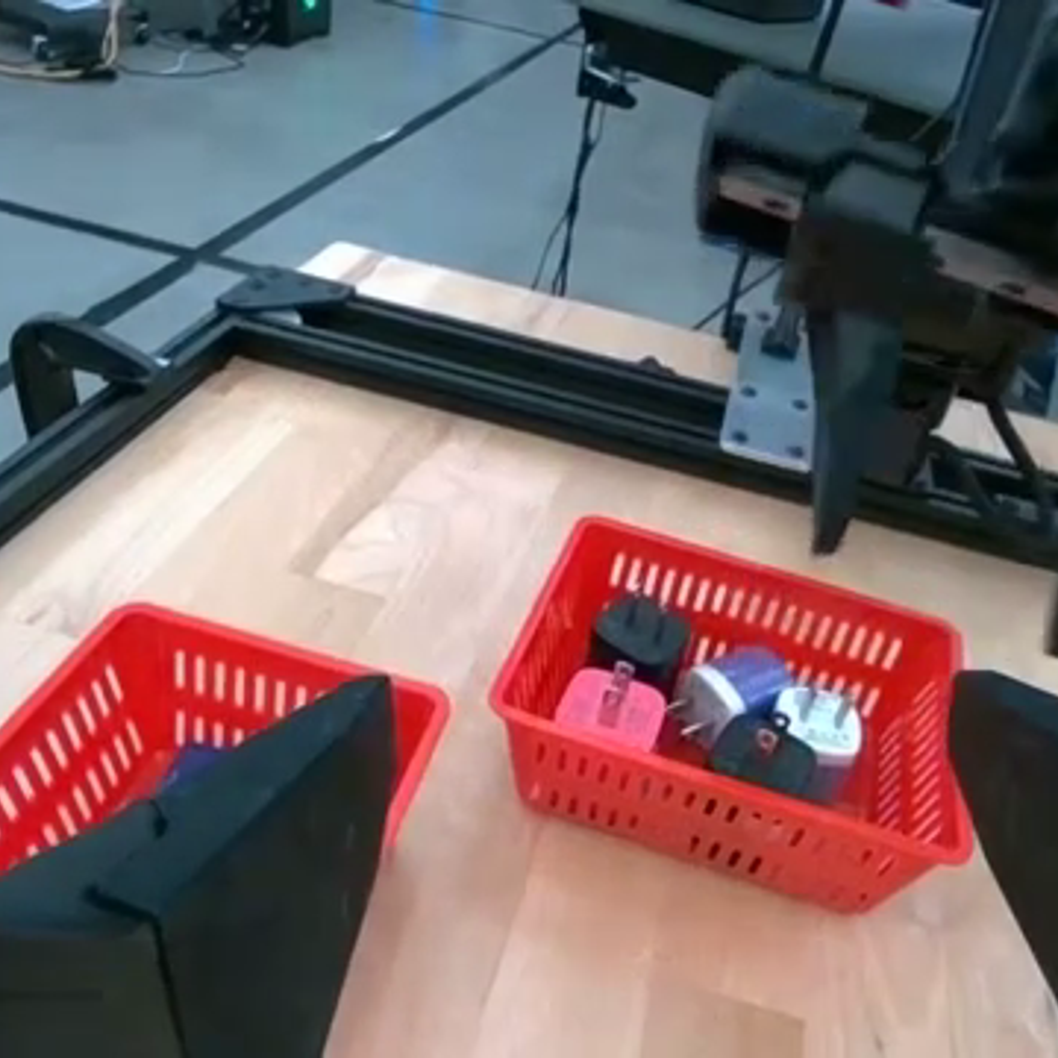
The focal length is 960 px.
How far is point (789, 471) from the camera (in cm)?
49.9
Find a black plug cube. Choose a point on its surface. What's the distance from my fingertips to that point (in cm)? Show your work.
Where the fingertips would meet: at (669, 705), depth ≈ 11.0 cm
Black plug cube: at (642, 633), depth ≈ 36.5 cm
Forward = object depth - fingertip depth = 36.5 - 11.0 = 25.5 cm
Right of the fingertips ≈ 1.3 cm
Down from the fingertips ≈ 1.7 cm
Distance = sqrt(forward^2 + right^2 + down^2) = sqrt(25.5^2 + 1.3^2 + 1.7^2) = 25.6 cm
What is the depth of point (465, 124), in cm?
365.5
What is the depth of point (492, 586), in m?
0.426
